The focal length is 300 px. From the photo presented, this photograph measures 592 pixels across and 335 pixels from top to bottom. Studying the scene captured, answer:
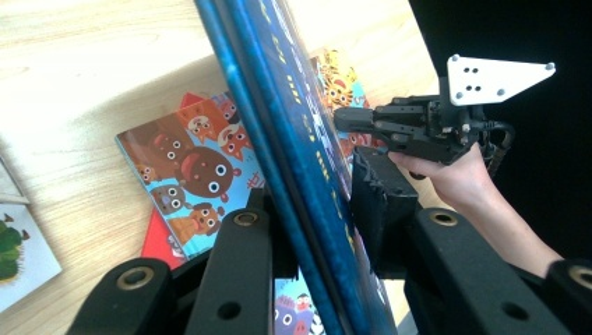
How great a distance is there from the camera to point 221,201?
25.9 cm

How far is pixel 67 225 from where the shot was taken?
21.7cm

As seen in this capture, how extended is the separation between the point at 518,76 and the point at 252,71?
0.27m

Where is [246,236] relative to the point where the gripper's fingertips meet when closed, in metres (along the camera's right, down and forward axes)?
(-0.022, 0.009, -0.044)

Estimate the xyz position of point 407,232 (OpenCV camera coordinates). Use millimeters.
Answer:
(29, 17, 78)

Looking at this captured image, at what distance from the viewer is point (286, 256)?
0.08m

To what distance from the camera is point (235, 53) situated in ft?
0.21

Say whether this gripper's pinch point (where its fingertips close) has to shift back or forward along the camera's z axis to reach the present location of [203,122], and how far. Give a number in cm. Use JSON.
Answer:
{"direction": "forward", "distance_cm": 14.6}

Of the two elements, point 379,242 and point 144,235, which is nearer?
point 379,242

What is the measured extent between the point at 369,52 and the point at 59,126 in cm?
36.6

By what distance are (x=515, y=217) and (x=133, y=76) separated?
0.41 m

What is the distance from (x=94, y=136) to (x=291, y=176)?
0.23 metres

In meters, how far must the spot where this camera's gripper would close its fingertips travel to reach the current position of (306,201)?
0.04

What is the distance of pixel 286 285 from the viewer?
0.28 meters

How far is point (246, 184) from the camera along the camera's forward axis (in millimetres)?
272

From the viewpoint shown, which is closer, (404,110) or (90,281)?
(90,281)

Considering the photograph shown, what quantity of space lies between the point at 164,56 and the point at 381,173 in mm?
251

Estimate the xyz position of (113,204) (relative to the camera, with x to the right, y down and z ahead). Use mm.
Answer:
(-141, 29, 234)

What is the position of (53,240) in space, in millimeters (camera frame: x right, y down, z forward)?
(-170, 52, 212)

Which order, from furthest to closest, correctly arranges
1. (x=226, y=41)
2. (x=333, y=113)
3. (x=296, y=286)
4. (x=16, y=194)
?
(x=333, y=113) → (x=296, y=286) → (x=16, y=194) → (x=226, y=41)

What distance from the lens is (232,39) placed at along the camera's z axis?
6.5 centimetres

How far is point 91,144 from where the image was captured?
0.759 feet

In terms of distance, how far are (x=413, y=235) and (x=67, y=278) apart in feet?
0.80

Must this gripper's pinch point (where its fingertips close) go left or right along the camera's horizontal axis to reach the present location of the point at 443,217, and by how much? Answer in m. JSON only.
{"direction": "right", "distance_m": 0.026}

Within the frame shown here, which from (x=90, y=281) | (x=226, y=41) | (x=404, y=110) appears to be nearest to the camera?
(x=226, y=41)

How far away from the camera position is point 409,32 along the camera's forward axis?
478 mm

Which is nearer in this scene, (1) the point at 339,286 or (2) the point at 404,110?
(1) the point at 339,286
